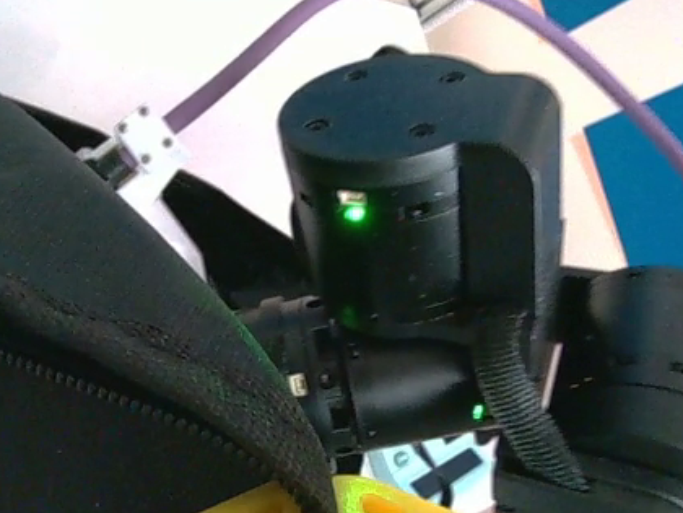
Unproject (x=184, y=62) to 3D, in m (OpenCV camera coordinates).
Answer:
(-0.130, -0.160, 0.527)

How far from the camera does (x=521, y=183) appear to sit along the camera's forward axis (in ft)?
0.46

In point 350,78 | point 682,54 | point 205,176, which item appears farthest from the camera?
point 682,54

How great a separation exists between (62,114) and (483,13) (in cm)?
58.6

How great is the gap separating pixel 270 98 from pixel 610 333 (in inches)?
18.02

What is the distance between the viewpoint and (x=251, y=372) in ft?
0.25

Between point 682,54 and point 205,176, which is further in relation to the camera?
point 682,54

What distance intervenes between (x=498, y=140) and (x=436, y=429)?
0.09m

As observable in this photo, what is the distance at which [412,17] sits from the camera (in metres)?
0.82

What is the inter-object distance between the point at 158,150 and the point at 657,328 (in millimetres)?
176

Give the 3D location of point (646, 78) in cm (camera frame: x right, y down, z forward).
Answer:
(33.5, -19.5, 71.5)

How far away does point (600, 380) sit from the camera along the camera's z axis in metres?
0.18

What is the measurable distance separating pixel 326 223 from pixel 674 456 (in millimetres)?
101

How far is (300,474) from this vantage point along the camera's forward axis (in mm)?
72

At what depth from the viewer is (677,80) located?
0.70m

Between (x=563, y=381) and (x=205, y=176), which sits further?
(x=205, y=176)

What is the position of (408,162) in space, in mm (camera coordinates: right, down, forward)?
(14, -20, 138)

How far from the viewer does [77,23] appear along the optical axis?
1.523 ft

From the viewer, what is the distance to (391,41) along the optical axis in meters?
0.76

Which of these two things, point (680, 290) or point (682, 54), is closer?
point (680, 290)

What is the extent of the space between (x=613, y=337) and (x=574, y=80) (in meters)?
0.65

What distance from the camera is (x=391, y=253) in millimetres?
155

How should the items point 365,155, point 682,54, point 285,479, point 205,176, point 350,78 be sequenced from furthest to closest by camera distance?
point 682,54 → point 205,176 → point 350,78 → point 365,155 → point 285,479
